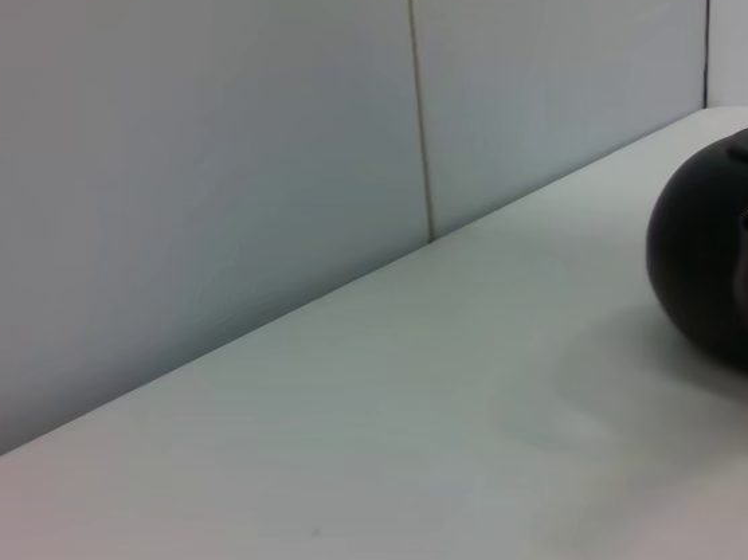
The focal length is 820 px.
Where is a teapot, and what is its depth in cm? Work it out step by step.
Location: (712, 219)
Endpoints: (710, 145), (710, 355)
Span in the image = 355 − 145 = 210 px
Actual span ≈ 8.6 cm
Depth = focal length × actual span ÷ span in the image = 820 × 8.6 ÷ 210 = 33.6 cm
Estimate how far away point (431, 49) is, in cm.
51.3
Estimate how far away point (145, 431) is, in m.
0.363
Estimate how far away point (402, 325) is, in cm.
42.8
